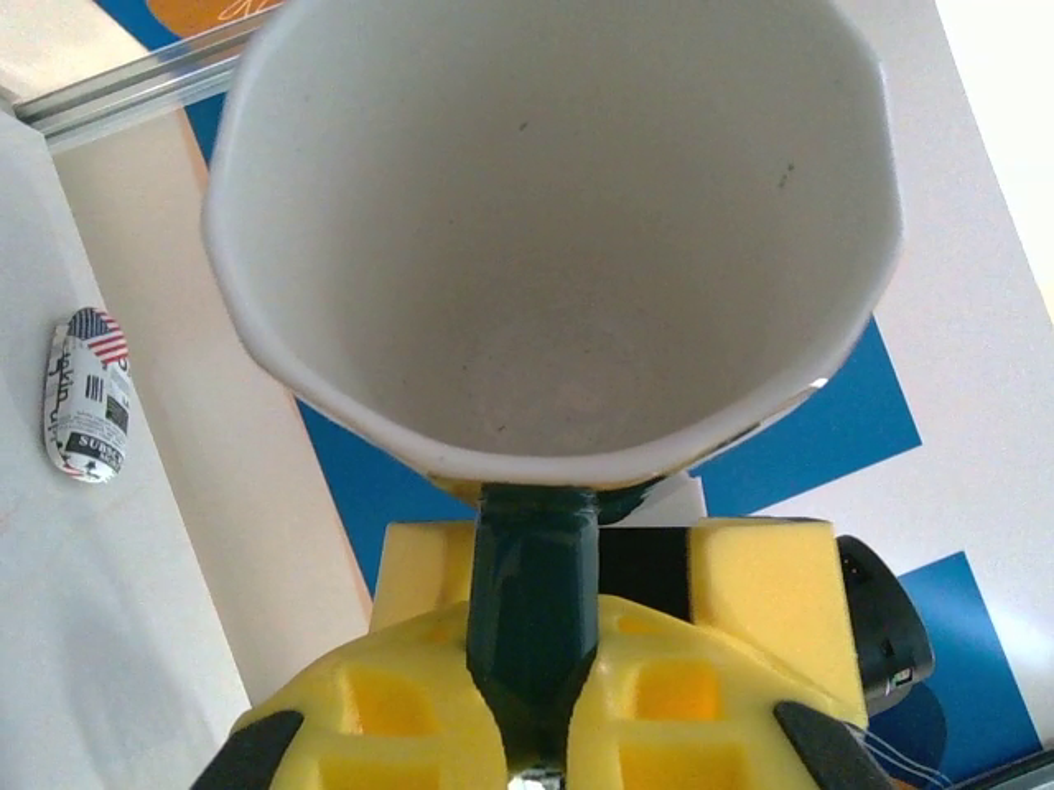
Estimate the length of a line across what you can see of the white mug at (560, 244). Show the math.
Actual size ≈ 7.7 cm
Endpoints: (208, 244), (896, 244)
Size in the image = 896 − 208 = 688 px
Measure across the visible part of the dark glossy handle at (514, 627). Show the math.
Actual size ≈ 1.5 cm
Endpoints: (469, 626), (597, 630)
Size in the image = √((597 − 469)² + (630 − 626)²) = 128 px
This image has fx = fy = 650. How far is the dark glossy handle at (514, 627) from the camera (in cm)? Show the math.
Distance from the camera = focal length × actual size / size in the image = 650 × 1.5 / 128 = 7.6 cm
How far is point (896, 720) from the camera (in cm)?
69.8
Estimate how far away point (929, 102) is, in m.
0.696
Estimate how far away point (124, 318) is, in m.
0.679
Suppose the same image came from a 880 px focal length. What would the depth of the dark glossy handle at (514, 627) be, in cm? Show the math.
Distance from the camera = focal length × actual size / size in the image = 880 × 1.5 / 128 = 10.3 cm
